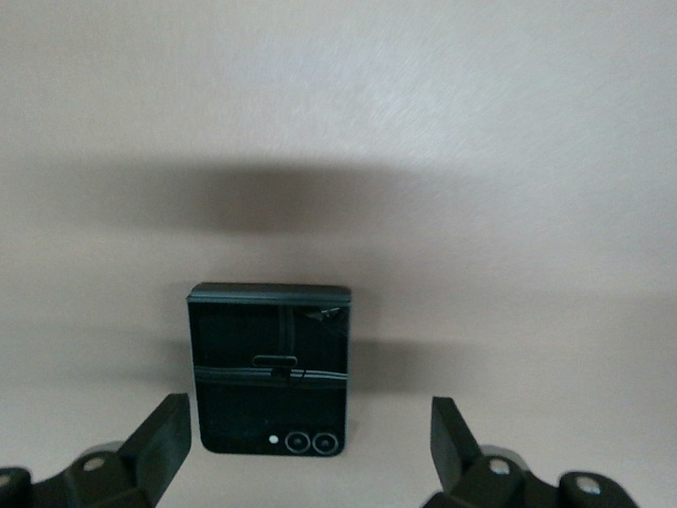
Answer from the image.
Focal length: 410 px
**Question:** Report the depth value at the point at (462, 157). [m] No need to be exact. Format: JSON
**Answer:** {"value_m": 0.18}

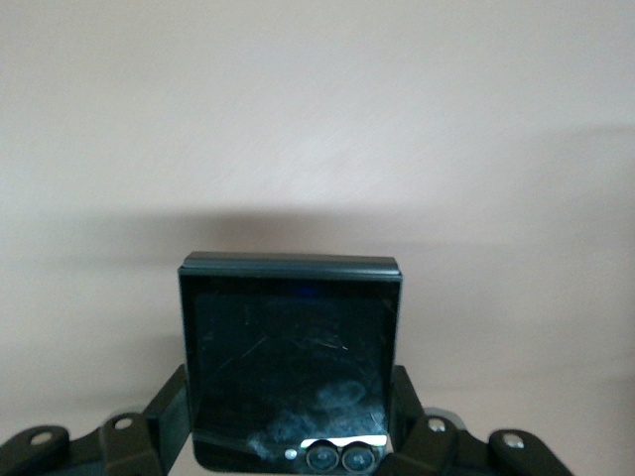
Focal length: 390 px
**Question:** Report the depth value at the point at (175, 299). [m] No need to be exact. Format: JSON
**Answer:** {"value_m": 0.21}

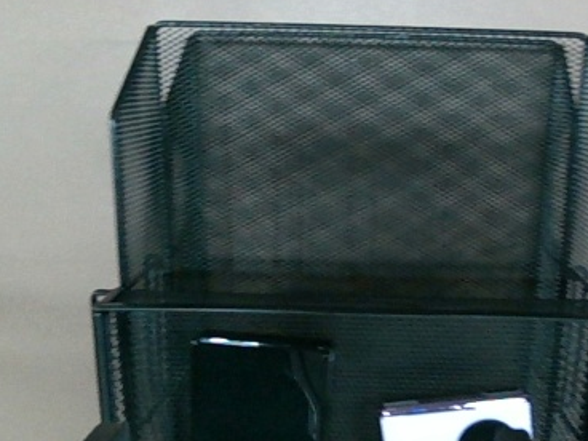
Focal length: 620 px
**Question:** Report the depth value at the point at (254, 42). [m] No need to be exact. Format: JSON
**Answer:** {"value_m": 0.41}

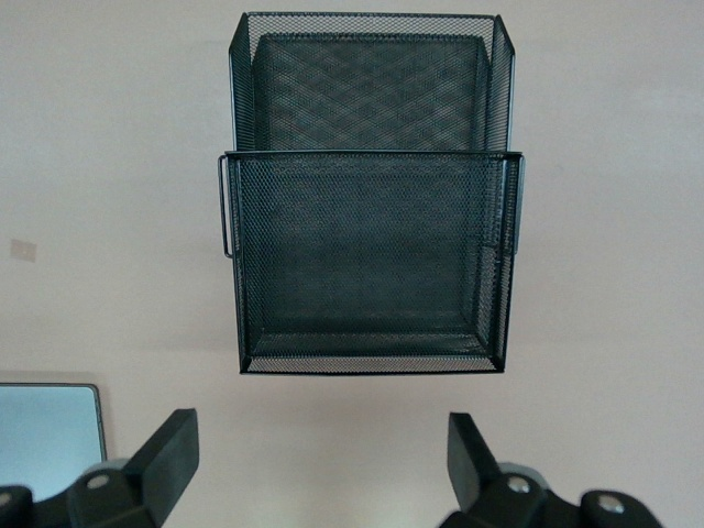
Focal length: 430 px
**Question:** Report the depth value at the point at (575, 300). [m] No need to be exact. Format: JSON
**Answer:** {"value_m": 0.54}

